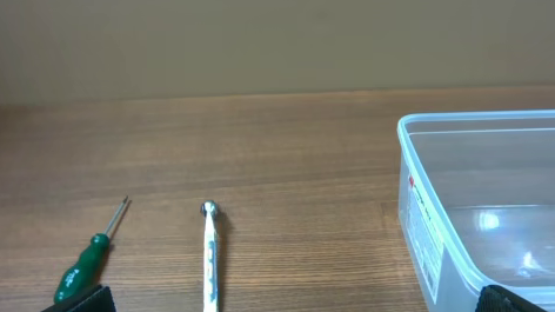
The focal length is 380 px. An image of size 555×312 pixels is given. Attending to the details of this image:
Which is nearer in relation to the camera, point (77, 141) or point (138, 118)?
point (77, 141)

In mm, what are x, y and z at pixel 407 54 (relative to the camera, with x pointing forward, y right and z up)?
(587, 202, 157)

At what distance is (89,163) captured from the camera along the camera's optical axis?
47.2cm

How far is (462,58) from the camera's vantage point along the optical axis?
0.587 m

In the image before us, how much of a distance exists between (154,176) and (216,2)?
272mm

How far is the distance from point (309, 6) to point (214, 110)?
20.5 cm

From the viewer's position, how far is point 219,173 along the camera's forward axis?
0.437 metres

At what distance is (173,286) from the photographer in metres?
0.305

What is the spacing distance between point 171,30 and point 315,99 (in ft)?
0.779

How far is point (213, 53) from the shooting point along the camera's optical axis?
23.31 inches

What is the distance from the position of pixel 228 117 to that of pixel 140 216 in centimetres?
21.9

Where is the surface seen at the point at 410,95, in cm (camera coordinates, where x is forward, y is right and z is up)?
(58.7, 20.8, 9.3)

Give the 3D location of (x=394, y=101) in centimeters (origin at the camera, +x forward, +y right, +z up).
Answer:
(56.9, 17.7, 8.1)

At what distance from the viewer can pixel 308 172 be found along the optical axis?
42.7 cm

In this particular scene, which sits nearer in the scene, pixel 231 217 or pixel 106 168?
pixel 231 217

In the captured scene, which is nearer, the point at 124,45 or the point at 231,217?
the point at 231,217

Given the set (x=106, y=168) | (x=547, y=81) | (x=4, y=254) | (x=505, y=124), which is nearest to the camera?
(x=505, y=124)

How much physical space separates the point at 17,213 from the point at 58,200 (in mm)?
38

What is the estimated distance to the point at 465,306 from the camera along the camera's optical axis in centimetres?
19.7

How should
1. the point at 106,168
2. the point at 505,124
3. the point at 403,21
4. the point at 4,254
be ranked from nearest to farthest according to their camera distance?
1. the point at 505,124
2. the point at 4,254
3. the point at 106,168
4. the point at 403,21

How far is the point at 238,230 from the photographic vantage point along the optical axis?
356 mm

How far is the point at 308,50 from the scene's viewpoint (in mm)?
586

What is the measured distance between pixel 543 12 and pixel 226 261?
0.582 meters
